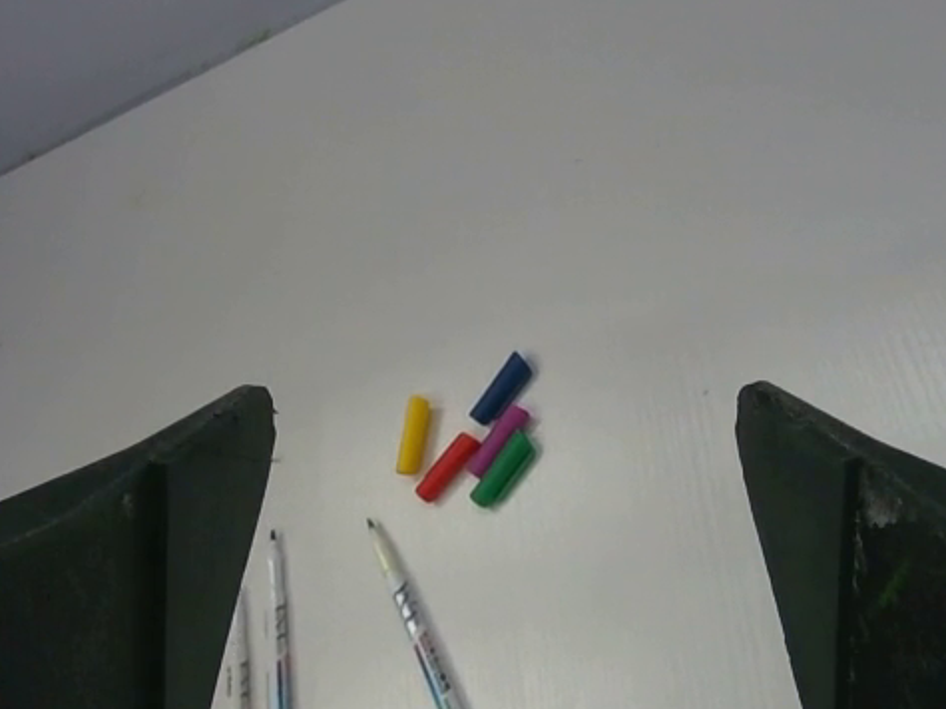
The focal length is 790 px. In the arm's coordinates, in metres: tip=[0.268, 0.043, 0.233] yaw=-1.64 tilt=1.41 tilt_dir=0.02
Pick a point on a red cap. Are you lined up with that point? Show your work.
Red cap: at (463, 447)
Where the gripper would land if it went straight down: (752, 579)
Error right in the image: about -0.134 m
Error up in the image: about 0.075 m
Image right, in the arm's axes = (cos(yaw), sin(yaw)) = (cos(-1.64), sin(-1.64)) = (-0.069, -0.998)
Image up, in the arm's axes = (-sin(yaw), cos(yaw)) = (0.998, -0.069)
Move = error right * image right + error up * image up = -0.134 * (-0.069, -0.998) + 0.075 * (0.998, -0.069) = (0.084, 0.129) m
Goal = tip + move = (0.268, 0.043) + (0.084, 0.129) = (0.352, 0.172) m
Length of the move = sqrt(0.084^2 + 0.129^2) = 0.154 m
Lined up (within 0.02 m)? 0.154 >= 0.02, so no
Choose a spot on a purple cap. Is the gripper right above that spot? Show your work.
Purple cap: at (510, 421)
Where the gripper would land if it went straight down: (752, 579)
Error right in the image: about -0.107 m
Error up in the image: about 0.084 m
Image right, in the arm's axes = (cos(yaw), sin(yaw)) = (cos(-1.64), sin(-1.64)) = (-0.069, -0.998)
Image up, in the arm's axes = (-sin(yaw), cos(yaw)) = (0.998, -0.069)
Move = error right * image right + error up * image up = -0.107 * (-0.069, -0.998) + 0.084 * (0.998, -0.069) = (0.091, 0.101) m
Goal = tip + move = (0.268, 0.043) + (0.091, 0.101) = (0.359, 0.144) m
Length of the move = sqrt(0.091^2 + 0.101^2) = 0.136 m
Lined up (within 0.02 m)? 0.136 >= 0.02, so no
